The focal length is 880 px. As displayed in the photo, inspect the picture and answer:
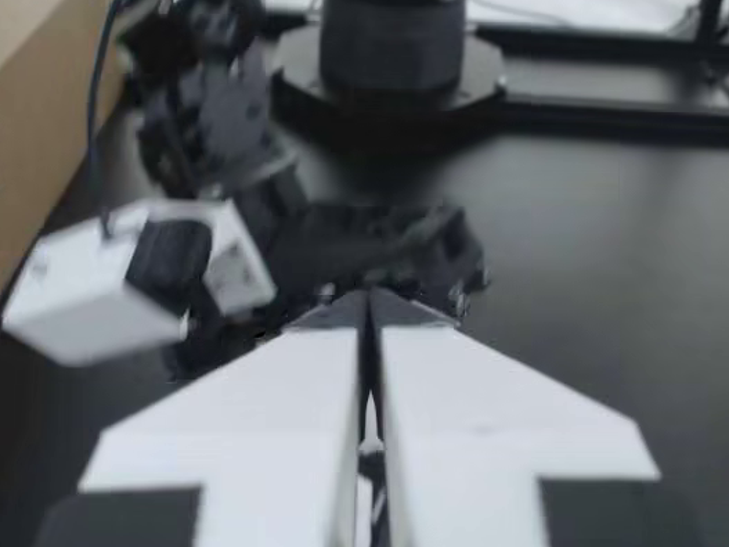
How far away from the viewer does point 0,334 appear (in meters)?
0.500

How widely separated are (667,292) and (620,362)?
0.081 meters

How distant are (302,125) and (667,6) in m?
0.439

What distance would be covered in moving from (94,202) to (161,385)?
0.193 meters

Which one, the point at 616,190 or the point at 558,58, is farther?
the point at 558,58

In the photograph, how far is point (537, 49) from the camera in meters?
0.862

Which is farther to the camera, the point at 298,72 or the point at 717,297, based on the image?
the point at 298,72

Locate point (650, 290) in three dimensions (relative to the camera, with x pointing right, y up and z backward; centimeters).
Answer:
(18.3, -1.1, -56.2)

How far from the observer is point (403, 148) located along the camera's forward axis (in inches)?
27.38

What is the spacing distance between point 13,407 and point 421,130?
0.392 m

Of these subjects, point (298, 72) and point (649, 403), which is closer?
point (649, 403)

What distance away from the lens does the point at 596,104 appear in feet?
2.427

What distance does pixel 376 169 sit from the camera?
66.7cm

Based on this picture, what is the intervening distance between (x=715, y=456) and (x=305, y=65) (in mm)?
466

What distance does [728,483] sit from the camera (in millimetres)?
438

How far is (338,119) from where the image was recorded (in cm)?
71.3

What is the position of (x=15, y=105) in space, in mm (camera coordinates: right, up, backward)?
(-205, 99, -523)

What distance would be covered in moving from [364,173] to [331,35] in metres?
0.138

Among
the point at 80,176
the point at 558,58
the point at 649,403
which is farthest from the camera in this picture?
the point at 558,58

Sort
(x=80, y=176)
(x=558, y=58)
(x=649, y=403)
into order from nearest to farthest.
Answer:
1. (x=649, y=403)
2. (x=80, y=176)
3. (x=558, y=58)

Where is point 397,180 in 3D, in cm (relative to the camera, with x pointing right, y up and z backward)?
(2.5, 6.9, -65.7)

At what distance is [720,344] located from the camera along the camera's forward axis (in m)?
0.523

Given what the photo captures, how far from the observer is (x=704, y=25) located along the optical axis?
0.858 metres
